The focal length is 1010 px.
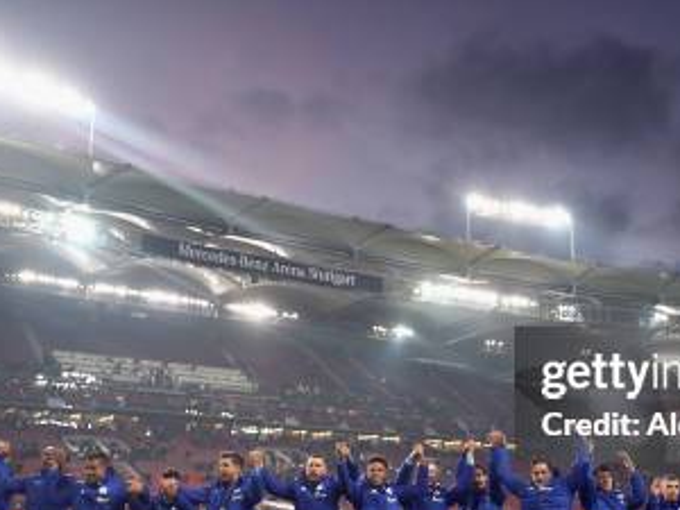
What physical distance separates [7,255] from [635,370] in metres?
36.0

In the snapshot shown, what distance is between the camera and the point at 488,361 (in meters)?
70.4

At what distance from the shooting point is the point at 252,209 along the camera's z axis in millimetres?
44250

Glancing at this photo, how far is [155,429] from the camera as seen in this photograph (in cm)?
5859

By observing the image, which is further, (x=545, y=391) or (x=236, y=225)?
(x=545, y=391)

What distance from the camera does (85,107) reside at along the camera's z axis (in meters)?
44.8

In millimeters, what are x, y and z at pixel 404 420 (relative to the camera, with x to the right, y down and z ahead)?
(4232, 10778, 65785)

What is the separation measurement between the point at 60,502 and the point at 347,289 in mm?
34563

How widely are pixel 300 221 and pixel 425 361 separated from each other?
2845cm

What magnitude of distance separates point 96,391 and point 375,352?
2064 centimetres

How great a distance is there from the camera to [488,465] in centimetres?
1225

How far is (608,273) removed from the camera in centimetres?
5260

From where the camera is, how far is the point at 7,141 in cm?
3731

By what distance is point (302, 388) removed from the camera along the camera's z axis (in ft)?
217

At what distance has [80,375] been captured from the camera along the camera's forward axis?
58855mm

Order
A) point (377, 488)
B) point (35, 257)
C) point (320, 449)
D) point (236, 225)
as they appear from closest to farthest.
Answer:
point (377, 488)
point (236, 225)
point (35, 257)
point (320, 449)

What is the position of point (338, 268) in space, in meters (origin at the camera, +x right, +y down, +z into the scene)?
(-0.03, 0.65, 48.01)

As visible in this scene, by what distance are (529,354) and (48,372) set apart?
96.4 feet

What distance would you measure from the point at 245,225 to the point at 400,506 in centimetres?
3296

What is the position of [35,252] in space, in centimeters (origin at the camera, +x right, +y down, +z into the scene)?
(-1548, -12, 5224)

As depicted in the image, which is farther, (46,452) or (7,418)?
(7,418)

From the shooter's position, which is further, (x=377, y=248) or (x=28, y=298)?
(x=28, y=298)

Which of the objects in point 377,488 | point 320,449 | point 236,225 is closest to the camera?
point 377,488
